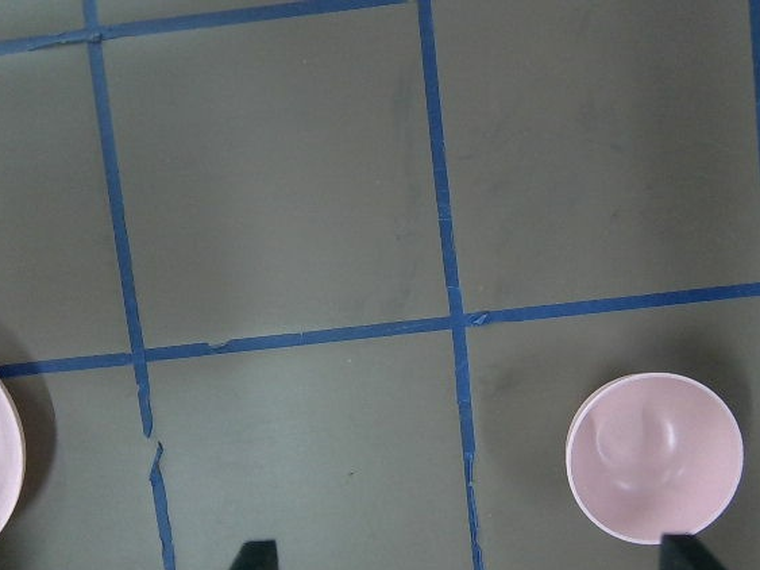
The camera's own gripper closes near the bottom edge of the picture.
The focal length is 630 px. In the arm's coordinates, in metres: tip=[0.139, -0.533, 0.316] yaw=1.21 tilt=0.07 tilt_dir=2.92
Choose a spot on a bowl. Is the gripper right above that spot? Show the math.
Bowl: pixel (654, 442)
Going straight down, the gripper lands at: (442, 388)
Error right in the image ≈ 0.156 m
Error up in the image ≈ -0.045 m
Image right, in the arm's axes = (cos(yaw), sin(yaw)) = (cos(1.21), sin(1.21)) = (0.353, 0.936)
Image up, in the arm's axes = (-sin(yaw), cos(yaw)) = (-0.936, 0.353)
Move = error right · image right + error up · image up = 0.156 · (0.353, 0.936) + (-0.045) · (-0.936, 0.353) = (0.097, 0.130) m
New position = tip + move = (0.139, -0.533) + (0.097, 0.130) = (0.236, -0.403) m
Length of the move = √(0.097² + 0.130²) = 0.162 m
Lined up (within 0.02 m)? 0.162 ≥ 0.02, so no
